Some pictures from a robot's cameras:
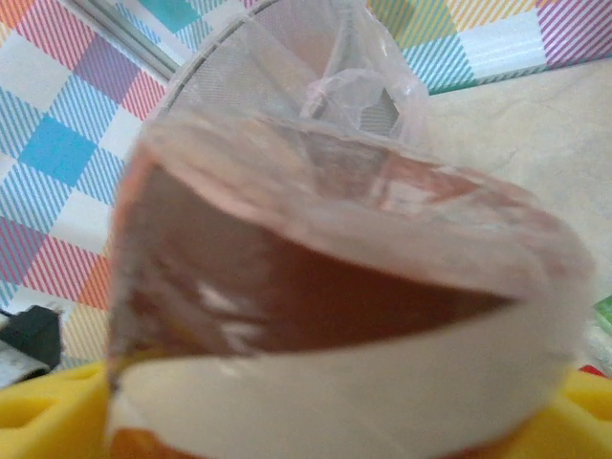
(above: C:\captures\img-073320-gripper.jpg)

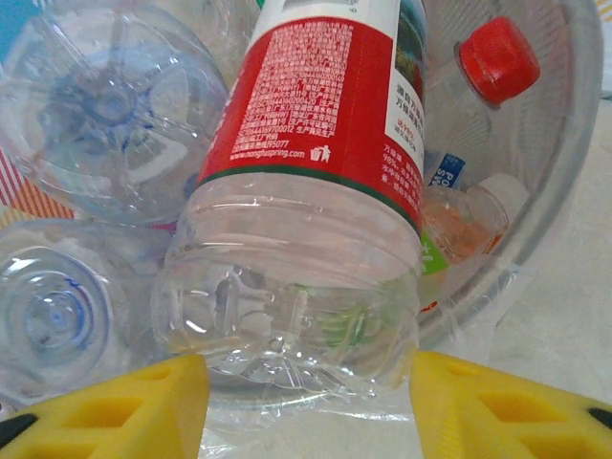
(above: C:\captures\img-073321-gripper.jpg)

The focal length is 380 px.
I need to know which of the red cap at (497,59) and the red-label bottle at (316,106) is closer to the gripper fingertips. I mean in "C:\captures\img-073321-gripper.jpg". the red-label bottle
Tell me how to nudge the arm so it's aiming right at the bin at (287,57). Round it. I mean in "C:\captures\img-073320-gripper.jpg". 2 cm to the left, 6 cm up
